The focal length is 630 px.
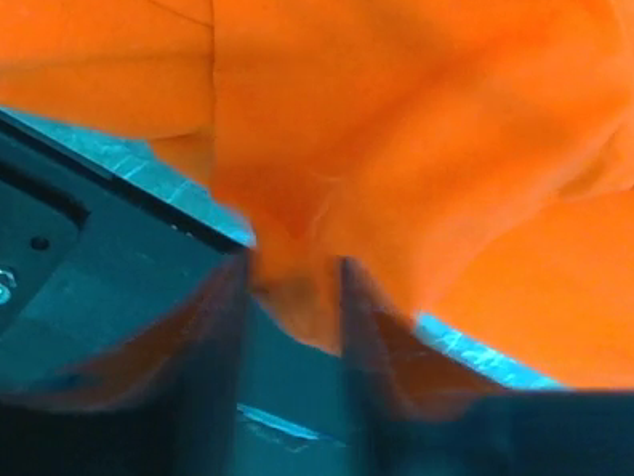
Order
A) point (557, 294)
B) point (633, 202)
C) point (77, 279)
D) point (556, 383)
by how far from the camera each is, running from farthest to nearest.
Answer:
point (556, 383), point (557, 294), point (633, 202), point (77, 279)

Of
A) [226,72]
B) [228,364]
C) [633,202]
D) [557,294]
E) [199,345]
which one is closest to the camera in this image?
[199,345]

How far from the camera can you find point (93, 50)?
0.560 feet

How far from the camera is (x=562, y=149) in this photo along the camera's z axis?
0.203m

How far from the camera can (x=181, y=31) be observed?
177mm

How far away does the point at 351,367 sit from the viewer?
88 mm

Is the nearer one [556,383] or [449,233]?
[449,233]

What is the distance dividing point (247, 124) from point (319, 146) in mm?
23

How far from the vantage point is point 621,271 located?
11.04 inches

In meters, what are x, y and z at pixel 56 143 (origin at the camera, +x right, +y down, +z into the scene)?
(-0.086, -0.031, 0.204)

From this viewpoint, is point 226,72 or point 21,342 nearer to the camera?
point 226,72

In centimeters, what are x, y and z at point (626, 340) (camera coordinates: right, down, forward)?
(15.2, 5.0, 31.0)

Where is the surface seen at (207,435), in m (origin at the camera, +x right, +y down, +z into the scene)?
(-0.016, 0.029, 0.095)

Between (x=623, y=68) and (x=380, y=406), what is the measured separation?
182mm

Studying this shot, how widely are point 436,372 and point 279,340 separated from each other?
0.194m

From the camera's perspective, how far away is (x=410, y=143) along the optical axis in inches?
7.63

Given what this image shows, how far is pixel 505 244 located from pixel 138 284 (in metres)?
0.147

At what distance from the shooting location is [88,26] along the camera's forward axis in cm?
16.7

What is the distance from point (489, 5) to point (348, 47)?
0.045 metres

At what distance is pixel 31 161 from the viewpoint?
204 millimetres

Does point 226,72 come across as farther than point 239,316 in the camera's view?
Yes

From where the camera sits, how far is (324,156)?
0.196 m

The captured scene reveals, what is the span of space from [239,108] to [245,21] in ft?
0.085
